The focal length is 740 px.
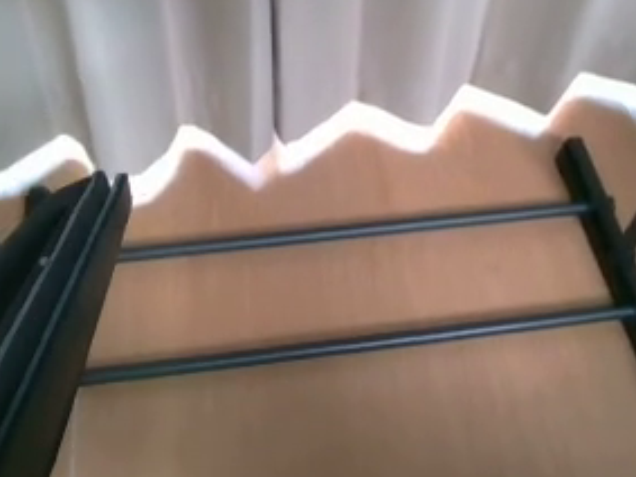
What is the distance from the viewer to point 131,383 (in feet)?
2.932

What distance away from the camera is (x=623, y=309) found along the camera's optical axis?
0.931 m

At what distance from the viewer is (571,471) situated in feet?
2.731

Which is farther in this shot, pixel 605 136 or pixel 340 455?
pixel 605 136

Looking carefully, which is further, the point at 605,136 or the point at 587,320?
the point at 605,136

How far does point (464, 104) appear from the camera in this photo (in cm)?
114.7

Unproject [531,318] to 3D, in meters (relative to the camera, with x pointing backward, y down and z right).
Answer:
(-0.940, 0.100, 0.272)

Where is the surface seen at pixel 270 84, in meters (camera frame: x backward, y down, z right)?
(-0.977, -0.206, -0.063)

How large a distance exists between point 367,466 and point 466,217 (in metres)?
0.378

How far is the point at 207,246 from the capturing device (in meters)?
0.998

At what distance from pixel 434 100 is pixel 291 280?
0.334 m

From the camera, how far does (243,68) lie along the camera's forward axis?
3.079 feet

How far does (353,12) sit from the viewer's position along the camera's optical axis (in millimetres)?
956

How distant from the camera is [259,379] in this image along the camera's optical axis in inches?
35.37

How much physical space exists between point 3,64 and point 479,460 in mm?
759

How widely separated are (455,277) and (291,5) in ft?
1.336

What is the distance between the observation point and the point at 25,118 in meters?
1.025

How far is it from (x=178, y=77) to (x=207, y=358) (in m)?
0.388

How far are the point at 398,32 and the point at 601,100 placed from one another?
39.6 centimetres

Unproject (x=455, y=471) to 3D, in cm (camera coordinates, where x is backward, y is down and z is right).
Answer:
(-83.2, 26.0, 15.4)
